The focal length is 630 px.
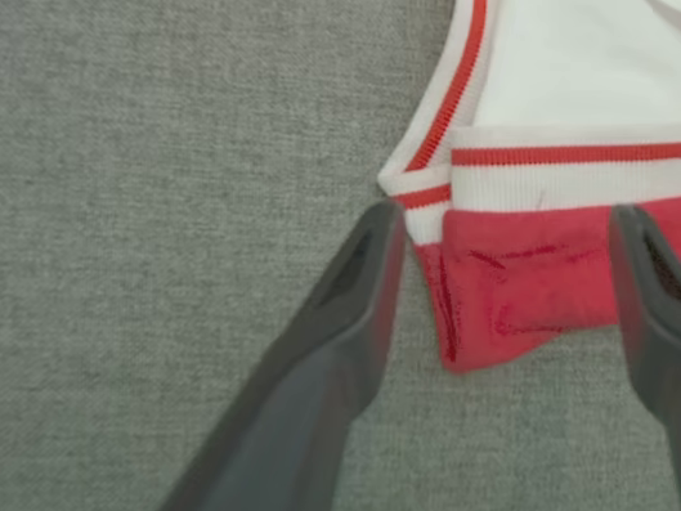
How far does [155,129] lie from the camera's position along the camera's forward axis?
140 millimetres

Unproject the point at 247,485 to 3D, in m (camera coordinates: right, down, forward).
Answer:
(-0.009, 0.023, 0.070)

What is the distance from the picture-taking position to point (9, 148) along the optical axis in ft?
0.45

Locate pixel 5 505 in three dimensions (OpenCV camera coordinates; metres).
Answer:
(-0.059, 0.045, 0.132)

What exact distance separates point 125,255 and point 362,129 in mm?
54

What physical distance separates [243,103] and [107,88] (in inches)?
1.06

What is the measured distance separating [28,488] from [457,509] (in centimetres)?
8.1

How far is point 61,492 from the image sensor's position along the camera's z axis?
0.435 feet

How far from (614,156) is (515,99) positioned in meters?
0.03

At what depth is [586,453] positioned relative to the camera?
0.14 meters

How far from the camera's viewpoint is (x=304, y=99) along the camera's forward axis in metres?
0.14

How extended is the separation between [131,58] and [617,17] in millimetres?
112

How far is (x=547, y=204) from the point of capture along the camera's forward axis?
12.9 cm

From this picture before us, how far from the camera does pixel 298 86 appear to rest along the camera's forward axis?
0.471 ft

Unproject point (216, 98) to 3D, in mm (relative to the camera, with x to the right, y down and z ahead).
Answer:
(-26, -34, 142)

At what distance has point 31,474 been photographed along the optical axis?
0.13m

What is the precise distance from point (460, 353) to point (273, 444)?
0.07 metres

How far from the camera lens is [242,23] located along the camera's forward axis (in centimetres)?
14.5
